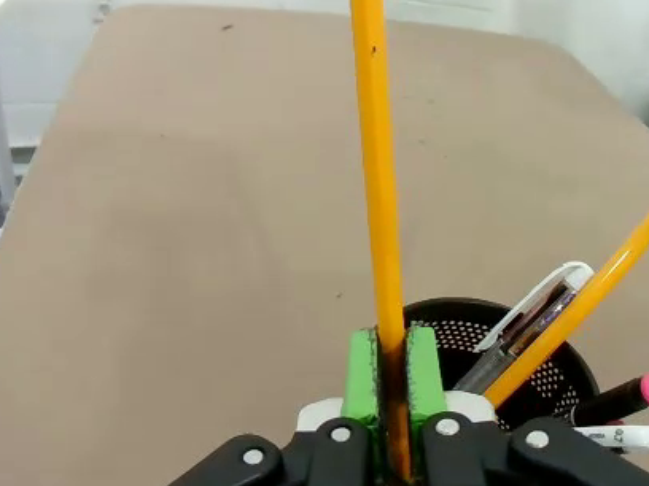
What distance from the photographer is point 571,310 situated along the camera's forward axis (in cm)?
17.6

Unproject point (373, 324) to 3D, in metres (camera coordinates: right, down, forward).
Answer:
(0.026, 0.045, 0.310)

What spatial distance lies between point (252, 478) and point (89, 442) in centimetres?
17.6

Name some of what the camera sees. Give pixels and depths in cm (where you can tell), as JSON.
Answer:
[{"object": "whitish pen", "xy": [530, 315], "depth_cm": 18.6}, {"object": "yellow pencil", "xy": [374, 135]}]

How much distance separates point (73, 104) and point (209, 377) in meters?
0.29

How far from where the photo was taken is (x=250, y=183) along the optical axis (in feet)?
1.28

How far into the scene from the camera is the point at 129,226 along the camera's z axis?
1.125ft

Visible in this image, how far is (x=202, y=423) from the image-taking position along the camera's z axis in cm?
25.3

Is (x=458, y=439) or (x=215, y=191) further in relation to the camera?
(x=215, y=191)

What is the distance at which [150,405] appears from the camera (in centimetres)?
25.5

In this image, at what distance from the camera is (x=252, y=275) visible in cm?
32.6

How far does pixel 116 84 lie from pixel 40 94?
4.698ft

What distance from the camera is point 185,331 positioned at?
29.1 centimetres

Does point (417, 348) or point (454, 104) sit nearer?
point (417, 348)

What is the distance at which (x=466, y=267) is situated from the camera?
1.165 feet

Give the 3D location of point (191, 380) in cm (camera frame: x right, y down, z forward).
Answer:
(-6.5, 6.7, 26.9)

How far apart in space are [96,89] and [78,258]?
0.675 ft
